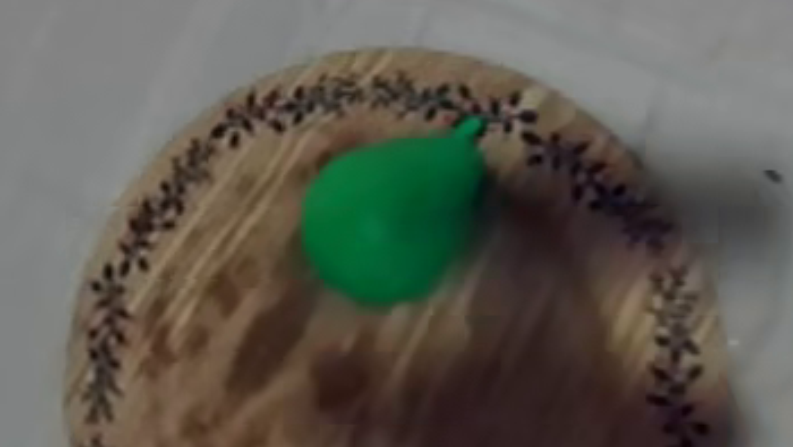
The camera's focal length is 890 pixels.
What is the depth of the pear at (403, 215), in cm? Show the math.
True span ≈ 6.6 cm
Edge pixels: (382, 142), (427, 299)
Span in pixels = √((427 − 382)² + (299 − 142)²) = 163 px
Distance from the camera = focal length × true span ÷ span in pixels = 890 × 6.6 ÷ 163 = 36.0 cm
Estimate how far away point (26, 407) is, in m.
0.42
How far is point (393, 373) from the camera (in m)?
0.38
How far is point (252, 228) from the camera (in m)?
0.40
